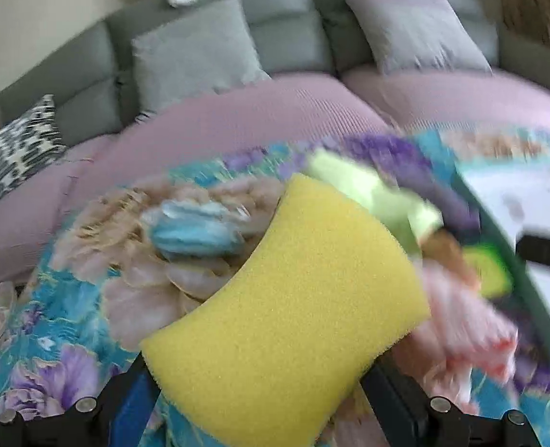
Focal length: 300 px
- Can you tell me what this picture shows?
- A thick yellow object with a spongy look is close to the camera, above a floral cloth with several colourful items on it and a sofa behind.
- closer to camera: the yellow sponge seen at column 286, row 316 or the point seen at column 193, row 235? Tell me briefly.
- It's the yellow sponge.
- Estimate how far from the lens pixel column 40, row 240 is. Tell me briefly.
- 22.9 inches from the camera.
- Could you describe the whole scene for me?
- A large yellow, spongy-looking object fills the middle of the view, with dark gripper parts along the bottom edge. Behind it, crumpled blue, green and pink items and some purple ones lie on a flowery cloth beside a pale, dark-rimmed container. A pink and grey sofa with cushions is blurred in the background.
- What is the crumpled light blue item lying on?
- It is lying on a floral cloth.
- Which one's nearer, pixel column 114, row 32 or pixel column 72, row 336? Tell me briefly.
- Pixel column 72, row 336 is closest.
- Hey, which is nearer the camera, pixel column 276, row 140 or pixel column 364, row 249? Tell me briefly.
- Pixel column 364, row 249, I think.
